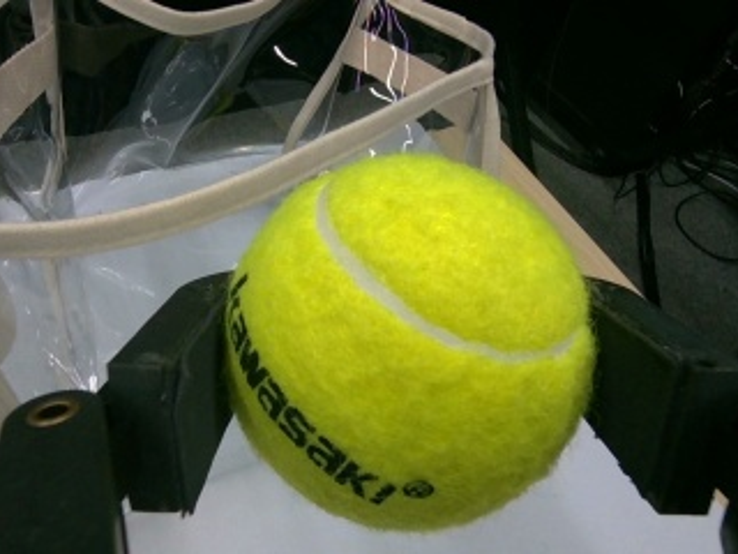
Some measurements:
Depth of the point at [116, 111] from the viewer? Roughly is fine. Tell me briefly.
Its depth is about 289 millimeters.
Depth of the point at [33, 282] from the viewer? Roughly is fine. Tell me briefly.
Its depth is about 338 millimeters.
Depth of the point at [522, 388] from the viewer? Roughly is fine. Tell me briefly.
Its depth is about 71 millimeters.
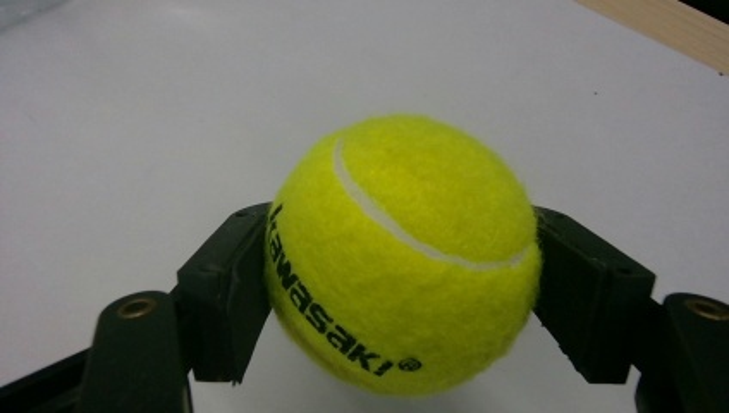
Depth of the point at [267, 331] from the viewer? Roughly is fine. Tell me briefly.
Its depth is about 160 millimeters.
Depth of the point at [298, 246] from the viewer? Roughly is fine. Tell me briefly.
Its depth is about 75 millimeters.
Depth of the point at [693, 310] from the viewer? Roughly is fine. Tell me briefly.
Its depth is about 62 millimeters.
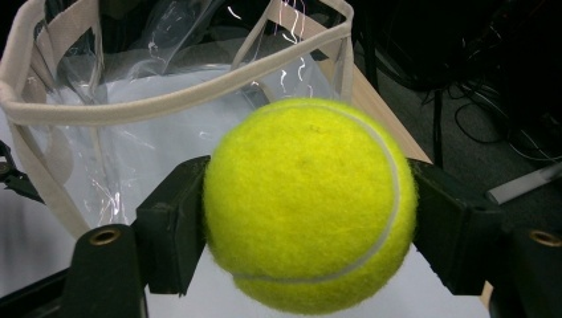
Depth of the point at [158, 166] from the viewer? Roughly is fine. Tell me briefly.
Its depth is about 346 millimeters.
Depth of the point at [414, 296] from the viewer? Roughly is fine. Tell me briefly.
Its depth is about 315 millimeters.
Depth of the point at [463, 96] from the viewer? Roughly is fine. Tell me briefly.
Its depth is about 1583 millimeters.
